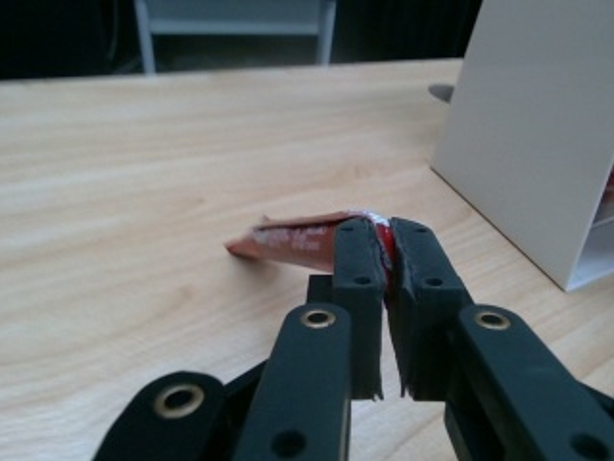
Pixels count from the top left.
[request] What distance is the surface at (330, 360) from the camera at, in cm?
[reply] It's about 6.1 centimetres away.
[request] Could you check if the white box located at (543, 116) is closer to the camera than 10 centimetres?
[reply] no
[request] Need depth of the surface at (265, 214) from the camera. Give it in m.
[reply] Roughly 0.236 metres.
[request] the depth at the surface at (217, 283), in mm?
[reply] I'd say 195 millimetres.
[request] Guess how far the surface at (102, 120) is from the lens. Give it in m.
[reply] The depth is 0.292 metres.
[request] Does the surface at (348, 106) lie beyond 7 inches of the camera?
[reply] yes
